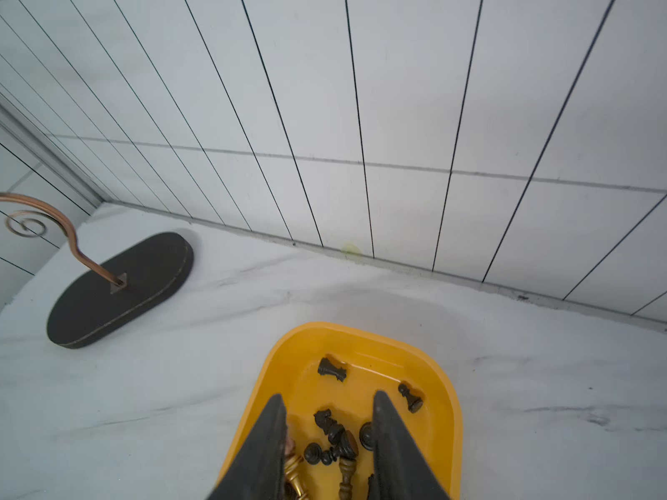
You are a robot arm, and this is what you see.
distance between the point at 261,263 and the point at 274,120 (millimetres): 197
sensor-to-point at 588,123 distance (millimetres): 179
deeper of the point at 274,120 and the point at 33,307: point at 33,307
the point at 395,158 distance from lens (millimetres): 251
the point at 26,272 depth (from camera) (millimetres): 504
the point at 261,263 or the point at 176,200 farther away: point at 176,200
